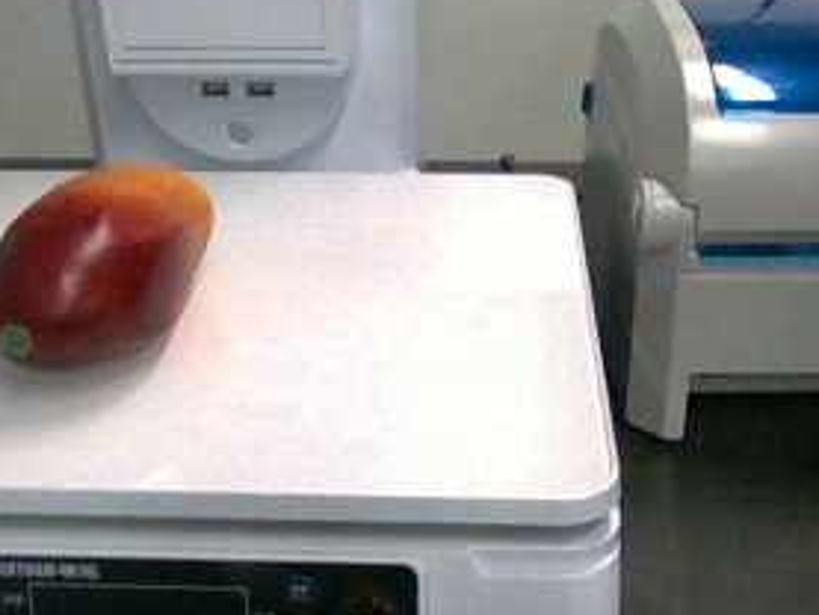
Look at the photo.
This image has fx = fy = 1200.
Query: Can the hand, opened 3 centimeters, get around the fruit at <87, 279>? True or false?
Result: False.
